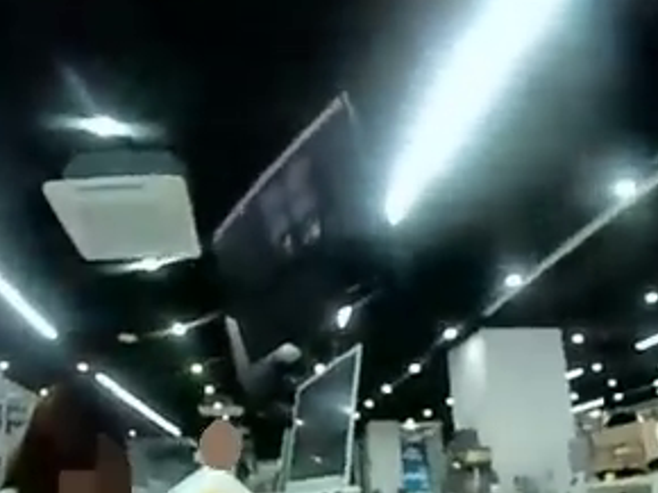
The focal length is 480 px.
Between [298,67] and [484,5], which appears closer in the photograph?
[484,5]

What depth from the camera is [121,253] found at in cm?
315.8

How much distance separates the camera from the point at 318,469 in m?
0.82

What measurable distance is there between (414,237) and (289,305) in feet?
9.88

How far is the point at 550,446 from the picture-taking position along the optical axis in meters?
4.39

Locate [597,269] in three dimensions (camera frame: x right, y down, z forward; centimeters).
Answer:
(259.3, 14.7, 416.2)

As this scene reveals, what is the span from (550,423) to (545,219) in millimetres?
2498

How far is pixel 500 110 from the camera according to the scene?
107.63 inches

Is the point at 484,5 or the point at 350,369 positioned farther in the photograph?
the point at 484,5

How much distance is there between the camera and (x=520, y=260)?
4080mm

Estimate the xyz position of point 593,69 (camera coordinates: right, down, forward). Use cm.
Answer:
(139.2, -110.1, 233.5)

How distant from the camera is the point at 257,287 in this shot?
3.752 feet

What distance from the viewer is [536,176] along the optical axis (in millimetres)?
3178

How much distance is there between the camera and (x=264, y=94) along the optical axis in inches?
100.38

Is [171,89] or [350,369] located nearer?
[350,369]

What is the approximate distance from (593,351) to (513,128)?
140.24 inches

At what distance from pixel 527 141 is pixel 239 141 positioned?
71.01 inches

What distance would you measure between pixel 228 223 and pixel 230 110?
62.85 inches

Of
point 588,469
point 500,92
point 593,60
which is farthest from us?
point 588,469

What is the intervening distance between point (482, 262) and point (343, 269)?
3.54 meters

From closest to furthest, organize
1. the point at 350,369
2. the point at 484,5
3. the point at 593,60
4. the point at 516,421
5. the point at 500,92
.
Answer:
the point at 350,369, the point at 484,5, the point at 593,60, the point at 500,92, the point at 516,421

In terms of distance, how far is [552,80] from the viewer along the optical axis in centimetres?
247.6

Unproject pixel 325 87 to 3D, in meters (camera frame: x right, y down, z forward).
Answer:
(-0.063, -0.857, 2.515)
